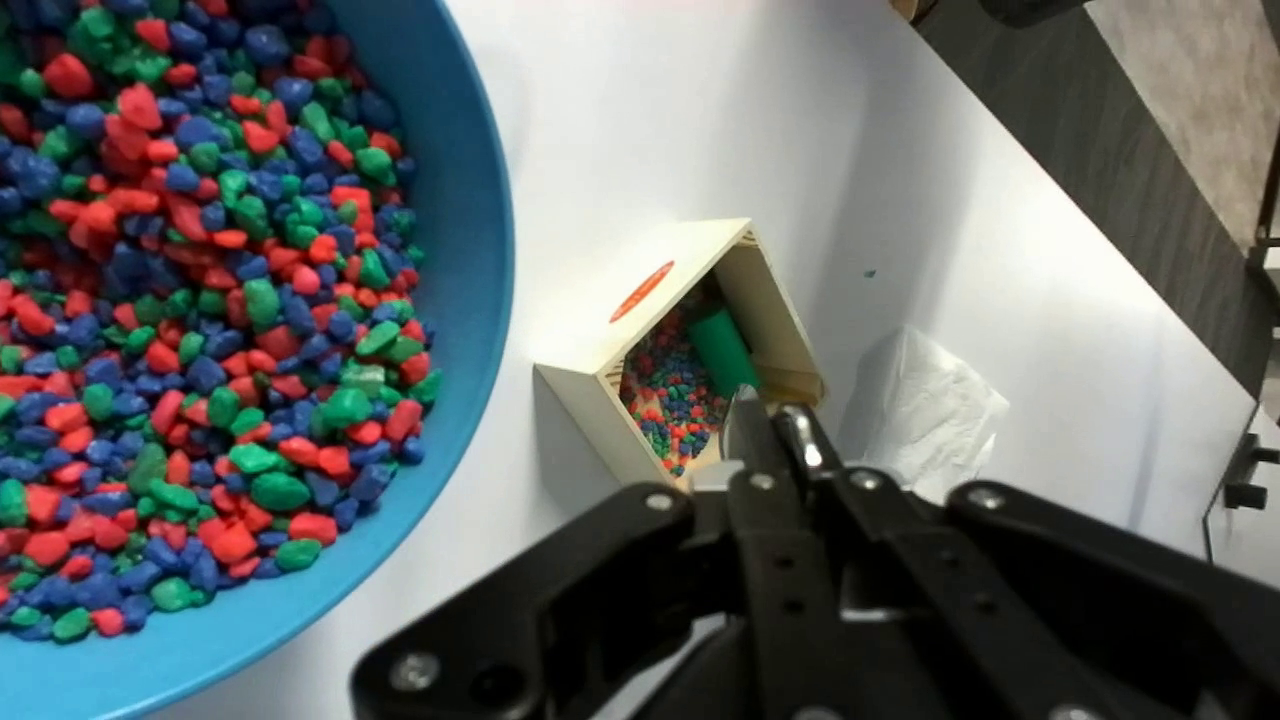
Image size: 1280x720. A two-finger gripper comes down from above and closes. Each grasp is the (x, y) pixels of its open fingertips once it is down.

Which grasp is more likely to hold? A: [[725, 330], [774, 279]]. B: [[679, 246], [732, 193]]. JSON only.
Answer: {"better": "A", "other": "finger_hits_object"}

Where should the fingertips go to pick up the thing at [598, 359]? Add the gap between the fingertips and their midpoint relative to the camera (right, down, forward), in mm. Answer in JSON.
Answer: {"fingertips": [[630, 242], [673, 320]], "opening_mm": 53, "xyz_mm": [4, -46, 406]}

